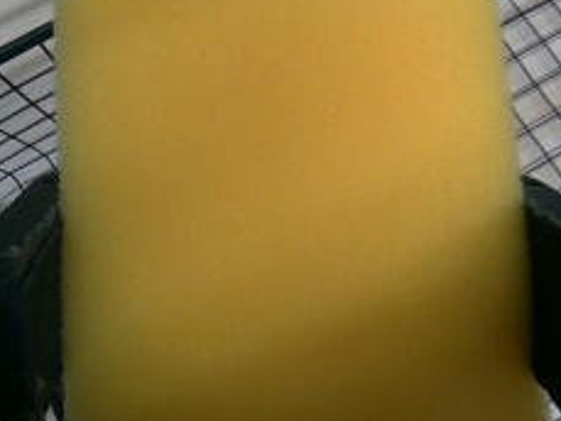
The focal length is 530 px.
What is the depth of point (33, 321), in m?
0.069
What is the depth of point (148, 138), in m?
0.077
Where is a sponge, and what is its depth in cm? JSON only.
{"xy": [280, 172], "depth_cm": 7.7}
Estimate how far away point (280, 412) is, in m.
0.075
